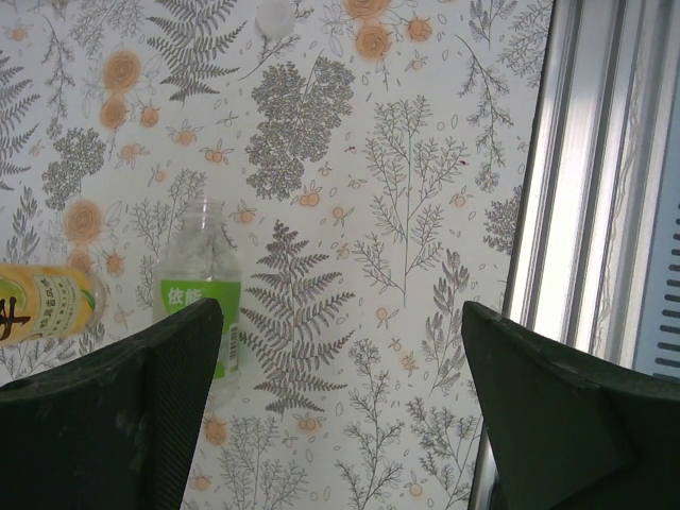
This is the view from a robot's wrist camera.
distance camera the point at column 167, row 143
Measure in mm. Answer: 377
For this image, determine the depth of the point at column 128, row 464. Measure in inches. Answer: 3.4
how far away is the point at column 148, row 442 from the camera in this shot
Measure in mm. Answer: 95
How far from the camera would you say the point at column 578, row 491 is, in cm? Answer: 7.6
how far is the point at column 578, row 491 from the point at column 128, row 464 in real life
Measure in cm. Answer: 8.9
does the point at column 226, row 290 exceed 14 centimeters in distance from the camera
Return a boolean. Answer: true
